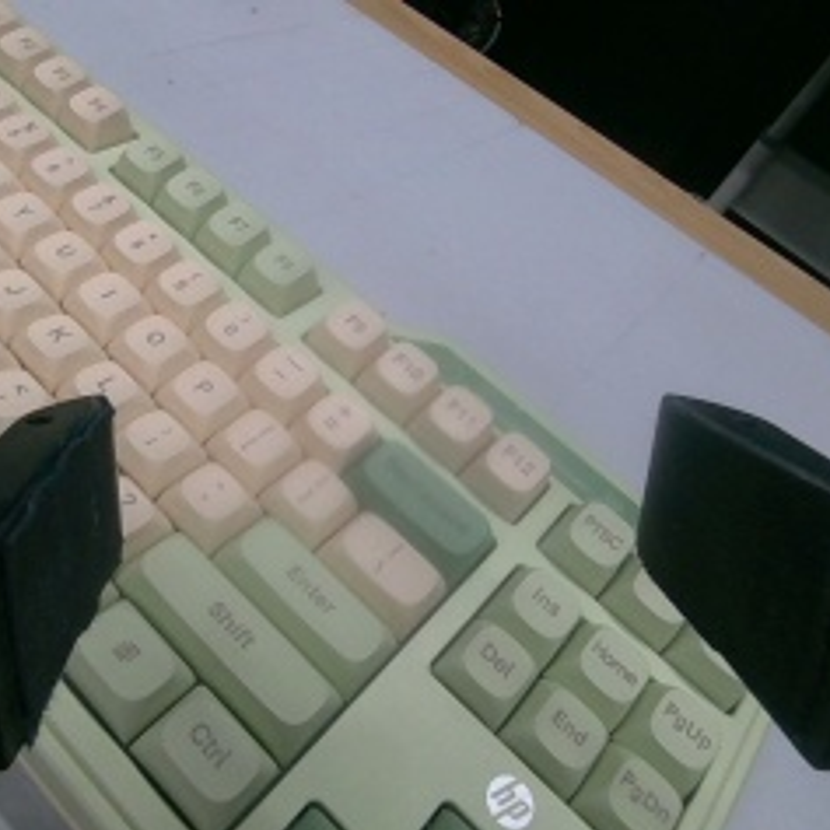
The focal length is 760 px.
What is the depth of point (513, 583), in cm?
17.7
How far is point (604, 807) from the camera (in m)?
0.15
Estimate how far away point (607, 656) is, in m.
0.17
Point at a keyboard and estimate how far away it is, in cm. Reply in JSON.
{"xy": [390, 656], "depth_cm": 16.5}
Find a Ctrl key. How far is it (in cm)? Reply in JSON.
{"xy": [201, 754], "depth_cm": 13.7}
